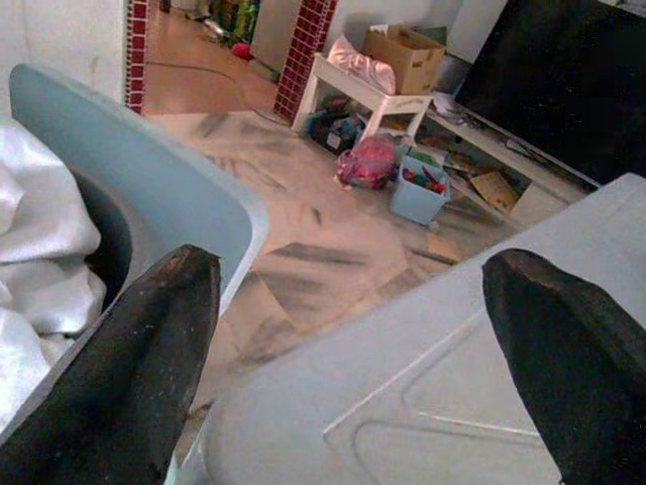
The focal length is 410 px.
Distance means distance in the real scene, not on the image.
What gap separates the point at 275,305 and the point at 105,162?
2.378ft

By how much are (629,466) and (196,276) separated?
0.269 ft

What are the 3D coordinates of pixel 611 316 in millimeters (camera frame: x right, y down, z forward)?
(49, 14, 70)

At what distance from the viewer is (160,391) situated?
7.0 cm

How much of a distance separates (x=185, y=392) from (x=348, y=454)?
3.07 inches

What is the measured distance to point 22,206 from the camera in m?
0.314

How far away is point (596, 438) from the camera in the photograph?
0.220ft

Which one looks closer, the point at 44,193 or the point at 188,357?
the point at 188,357

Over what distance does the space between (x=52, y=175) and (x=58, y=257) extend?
93 mm

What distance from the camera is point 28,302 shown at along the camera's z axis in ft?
0.804

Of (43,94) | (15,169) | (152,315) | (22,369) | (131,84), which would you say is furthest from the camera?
(131,84)

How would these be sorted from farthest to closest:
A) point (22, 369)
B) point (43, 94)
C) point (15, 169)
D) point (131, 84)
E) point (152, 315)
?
point (131, 84) → point (43, 94) → point (15, 169) → point (22, 369) → point (152, 315)

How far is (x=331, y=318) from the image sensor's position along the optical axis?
1108mm

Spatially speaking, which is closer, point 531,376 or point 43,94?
point 531,376

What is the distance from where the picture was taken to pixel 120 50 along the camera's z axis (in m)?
1.255

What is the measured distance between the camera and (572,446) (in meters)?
0.072

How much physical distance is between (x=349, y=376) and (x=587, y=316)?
0.106m

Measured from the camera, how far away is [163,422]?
0.072 metres

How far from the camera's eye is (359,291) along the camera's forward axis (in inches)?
48.22

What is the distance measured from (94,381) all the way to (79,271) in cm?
29.3

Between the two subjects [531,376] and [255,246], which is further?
[255,246]

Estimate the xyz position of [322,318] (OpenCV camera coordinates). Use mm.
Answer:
(-6, 217, 1100)

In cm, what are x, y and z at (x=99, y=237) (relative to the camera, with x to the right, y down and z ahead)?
(-19.2, 0.1, 35.0)
